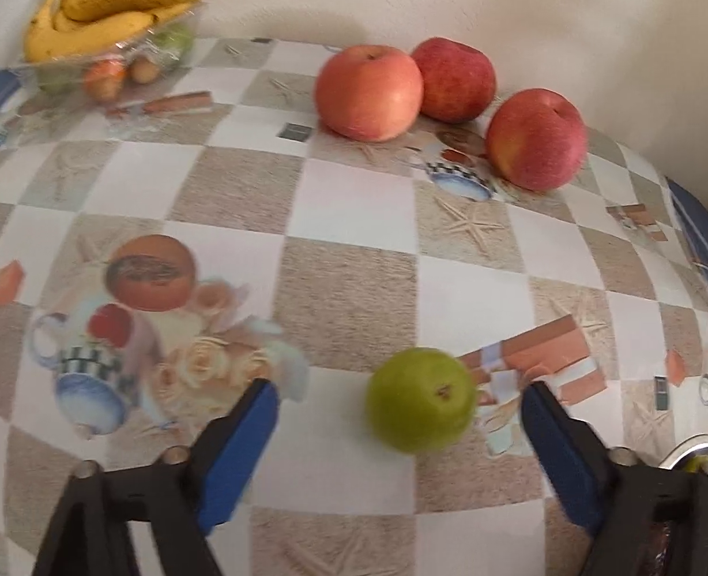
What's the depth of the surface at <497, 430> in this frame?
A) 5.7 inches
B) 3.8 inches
A
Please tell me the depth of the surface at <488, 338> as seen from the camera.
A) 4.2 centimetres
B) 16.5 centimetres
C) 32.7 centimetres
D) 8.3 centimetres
B
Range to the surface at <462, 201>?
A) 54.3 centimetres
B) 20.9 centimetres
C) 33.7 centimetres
B
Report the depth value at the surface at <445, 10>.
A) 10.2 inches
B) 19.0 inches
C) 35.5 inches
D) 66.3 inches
A
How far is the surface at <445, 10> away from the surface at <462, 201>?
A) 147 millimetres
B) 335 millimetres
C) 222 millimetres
C
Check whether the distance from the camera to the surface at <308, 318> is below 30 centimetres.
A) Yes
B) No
A
